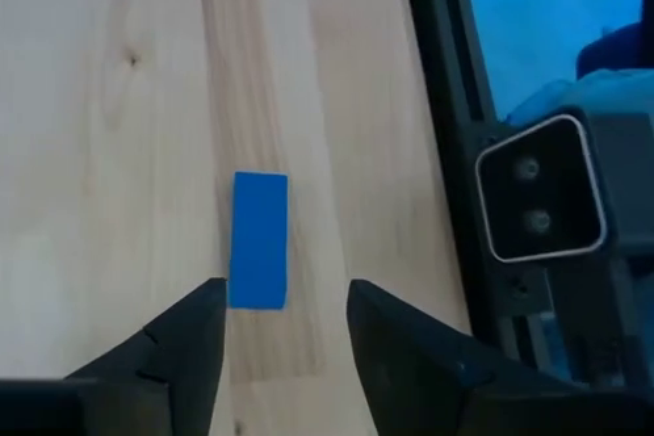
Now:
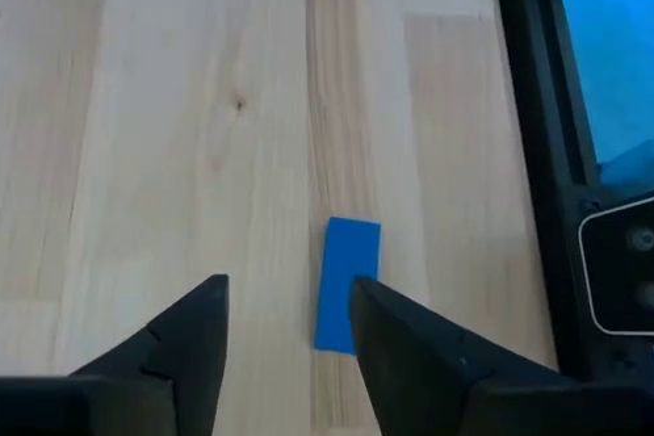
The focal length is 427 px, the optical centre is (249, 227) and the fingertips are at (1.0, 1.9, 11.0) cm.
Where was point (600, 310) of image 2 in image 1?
[497, 241]
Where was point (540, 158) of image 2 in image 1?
[442, 100]
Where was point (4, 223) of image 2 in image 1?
out of view
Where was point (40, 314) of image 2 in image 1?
out of view
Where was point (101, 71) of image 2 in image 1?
out of view
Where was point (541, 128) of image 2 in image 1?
[441, 69]
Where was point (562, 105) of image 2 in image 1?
[460, 49]
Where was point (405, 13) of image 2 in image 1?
out of view
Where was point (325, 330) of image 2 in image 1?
[238, 288]
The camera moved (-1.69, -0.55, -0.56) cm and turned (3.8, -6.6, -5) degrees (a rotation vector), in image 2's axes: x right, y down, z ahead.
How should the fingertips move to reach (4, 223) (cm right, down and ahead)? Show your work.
In image 1: out of view, so can't triangulate
Estimated depth ≈ 16.8 cm
Right of the camera = (x - centre x) * depth / focal length = (4 - 249) * 16.8 / 427 = -9.6 cm
Down from the camera = (y - centre y) * depth / focal length = (223 - 227) * 16.8 / 427 = -0.2 cm
Offset = (right, down, depth) - fingertips = (-9.6, -0.2, 16.8) - (1.0, 1.9, 11.0) = (-10.6, -2.1, 5.8) cm
Is that point where the fingertips would close? no
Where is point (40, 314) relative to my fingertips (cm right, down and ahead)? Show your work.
In image 1: out of view, so can't triangulate
Estimated depth ≈ 15.8 cm
Right of the camera = (x - centre x) * depth / focal length = (40 - 249) * 15.8 / 427 = -7.7 cm
Down from the camera = (y - centre y) * depth / focal length = (314 - 227) * 15.8 / 427 = 3.2 cm
Offset = (right, down, depth) - fingertips = (-7.7, 3.2, 15.8) - (1.0, 1.9, 11.0) = (-8.7, 1.3, 4.8) cm
Is that point where the fingertips would close? no
